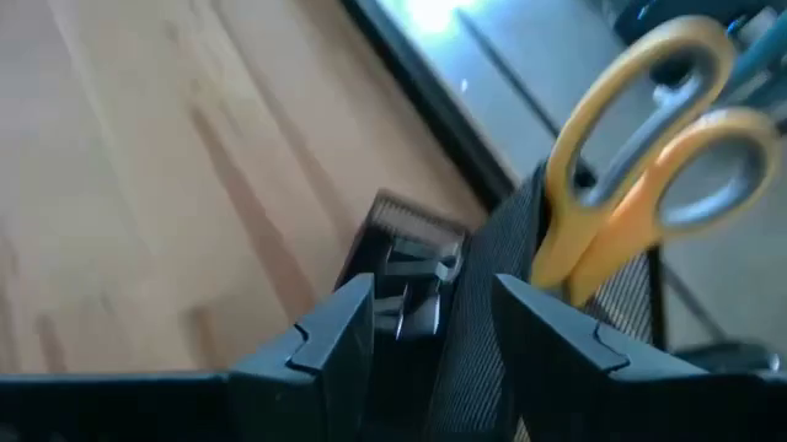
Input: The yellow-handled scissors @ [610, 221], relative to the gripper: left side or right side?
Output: right
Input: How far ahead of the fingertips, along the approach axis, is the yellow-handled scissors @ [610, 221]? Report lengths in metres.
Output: 0.034
